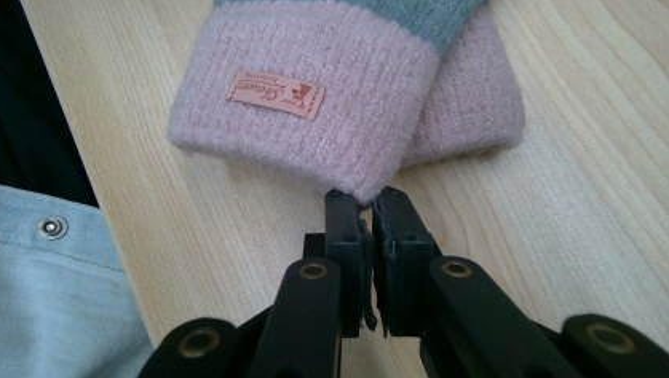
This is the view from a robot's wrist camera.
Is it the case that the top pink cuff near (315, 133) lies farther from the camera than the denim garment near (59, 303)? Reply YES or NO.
NO
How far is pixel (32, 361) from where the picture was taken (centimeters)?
14.5 centimeters
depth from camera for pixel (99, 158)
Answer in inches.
5.7 inches
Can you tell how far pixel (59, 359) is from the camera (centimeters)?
14.4 centimeters
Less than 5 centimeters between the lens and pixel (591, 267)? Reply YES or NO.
NO
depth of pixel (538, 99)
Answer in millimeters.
127 millimeters
